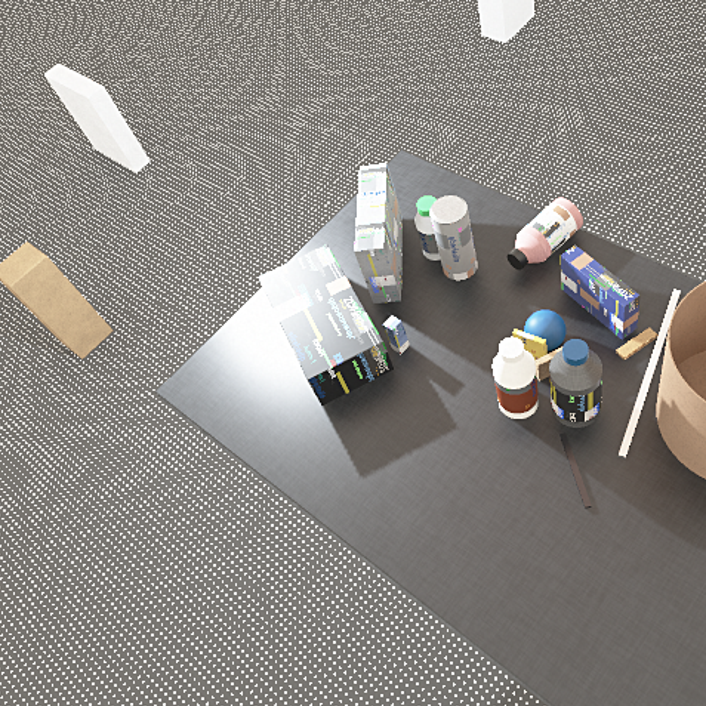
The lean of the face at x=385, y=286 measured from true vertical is 0°.
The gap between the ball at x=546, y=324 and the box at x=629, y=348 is 71 millimeters.
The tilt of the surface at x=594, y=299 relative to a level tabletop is 90°.
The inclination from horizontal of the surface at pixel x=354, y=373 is 90°.
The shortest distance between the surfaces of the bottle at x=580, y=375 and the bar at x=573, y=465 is 12 millimeters.
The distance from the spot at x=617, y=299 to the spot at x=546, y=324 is 97 millimeters.
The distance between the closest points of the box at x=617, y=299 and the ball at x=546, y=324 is 49 millimeters.
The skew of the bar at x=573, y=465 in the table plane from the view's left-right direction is 81°.
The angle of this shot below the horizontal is 53°.
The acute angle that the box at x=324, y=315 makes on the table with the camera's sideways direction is 67°.
